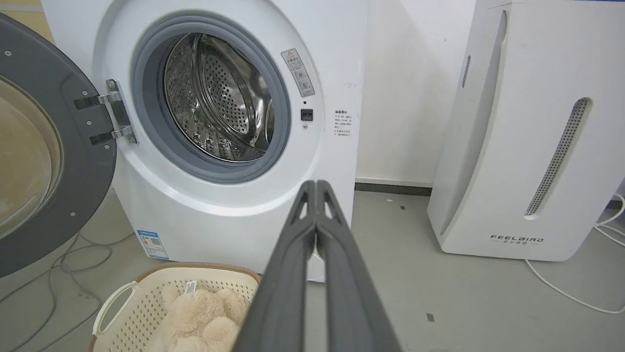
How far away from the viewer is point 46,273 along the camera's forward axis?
709 mm

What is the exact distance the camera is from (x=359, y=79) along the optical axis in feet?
1.27

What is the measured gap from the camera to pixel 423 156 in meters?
0.95

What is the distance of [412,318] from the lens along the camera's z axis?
0.58 metres

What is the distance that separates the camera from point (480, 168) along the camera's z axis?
0.58 m

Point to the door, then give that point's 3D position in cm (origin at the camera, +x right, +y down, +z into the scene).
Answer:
[78, 166], at (-45.8, -1.4, 45.6)

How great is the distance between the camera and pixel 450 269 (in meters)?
0.70

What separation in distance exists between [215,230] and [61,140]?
351mm

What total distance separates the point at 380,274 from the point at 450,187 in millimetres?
325

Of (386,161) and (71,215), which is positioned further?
(386,161)

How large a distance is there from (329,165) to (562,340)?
0.67 metres

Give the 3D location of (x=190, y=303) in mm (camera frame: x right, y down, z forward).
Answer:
(-253, 270, 493)

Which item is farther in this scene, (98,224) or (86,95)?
(98,224)

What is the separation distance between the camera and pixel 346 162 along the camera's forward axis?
1.503ft

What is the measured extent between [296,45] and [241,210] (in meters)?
0.38

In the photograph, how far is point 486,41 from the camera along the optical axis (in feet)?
1.72

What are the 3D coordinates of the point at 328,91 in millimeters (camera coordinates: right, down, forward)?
(29, -137, 403)

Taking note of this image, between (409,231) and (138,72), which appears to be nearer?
(138,72)
